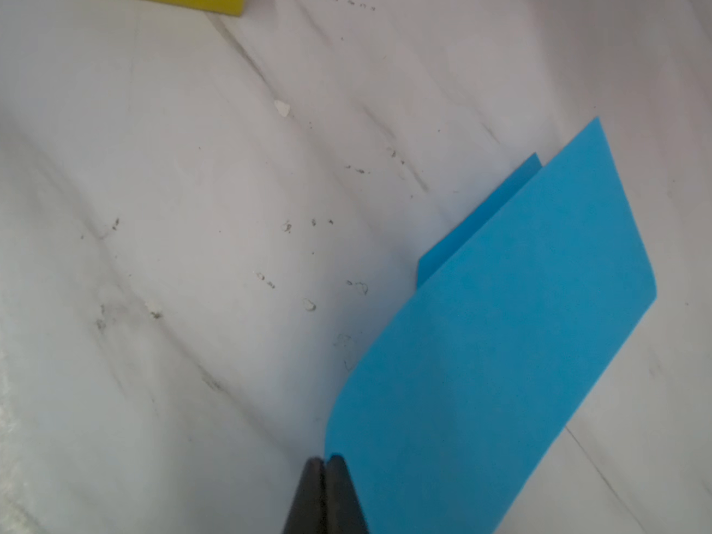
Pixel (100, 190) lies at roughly 11.3 centimetres from the camera.
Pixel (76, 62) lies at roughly 11.4 centimetres from the camera.
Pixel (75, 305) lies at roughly 10.7 centimetres from the camera.
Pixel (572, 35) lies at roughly 23.2 centimetres from the camera.
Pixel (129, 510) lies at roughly 10.7 centimetres from the camera.
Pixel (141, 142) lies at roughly 12.0 centimetres from the camera.
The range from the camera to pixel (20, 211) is 10.3 centimetres.
